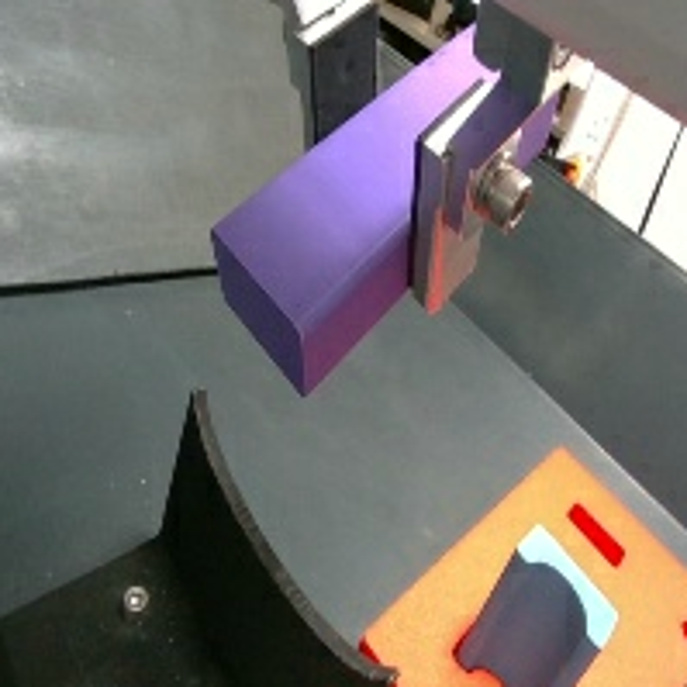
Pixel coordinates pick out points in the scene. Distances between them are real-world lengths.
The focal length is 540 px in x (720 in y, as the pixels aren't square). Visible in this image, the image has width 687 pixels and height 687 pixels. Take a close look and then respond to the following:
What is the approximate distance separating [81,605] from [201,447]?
0.069 metres

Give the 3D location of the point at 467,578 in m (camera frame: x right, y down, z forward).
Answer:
(0.061, 0.086, 0.263)

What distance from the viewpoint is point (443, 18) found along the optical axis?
2343mm

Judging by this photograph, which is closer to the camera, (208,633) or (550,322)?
(208,633)

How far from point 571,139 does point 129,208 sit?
475mm

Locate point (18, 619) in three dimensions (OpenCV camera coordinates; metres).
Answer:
(-0.127, 0.081, 0.216)

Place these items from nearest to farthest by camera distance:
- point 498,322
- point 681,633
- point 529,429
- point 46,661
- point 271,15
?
1. point 46,661
2. point 681,633
3. point 529,429
4. point 271,15
5. point 498,322

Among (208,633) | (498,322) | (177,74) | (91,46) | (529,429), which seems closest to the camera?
(208,633)

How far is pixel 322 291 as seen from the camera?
0.113 m

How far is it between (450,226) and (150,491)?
0.749 feet

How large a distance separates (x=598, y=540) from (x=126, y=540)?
11.14 inches

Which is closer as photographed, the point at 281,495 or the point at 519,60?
the point at 519,60

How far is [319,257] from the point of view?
117 millimetres

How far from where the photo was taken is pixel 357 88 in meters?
0.146

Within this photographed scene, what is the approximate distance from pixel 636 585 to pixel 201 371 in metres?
0.290

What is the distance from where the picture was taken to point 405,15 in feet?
7.345

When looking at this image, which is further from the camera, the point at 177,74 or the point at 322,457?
the point at 177,74

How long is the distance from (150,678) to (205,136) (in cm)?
33.4

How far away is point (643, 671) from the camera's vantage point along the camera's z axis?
0.875 ft

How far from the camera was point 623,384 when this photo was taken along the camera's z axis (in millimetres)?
515

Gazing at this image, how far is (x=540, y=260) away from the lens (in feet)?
1.845

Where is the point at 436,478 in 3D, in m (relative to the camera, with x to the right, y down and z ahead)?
(0.068, 0.073, 0.392)

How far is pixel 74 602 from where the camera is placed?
0.229 m
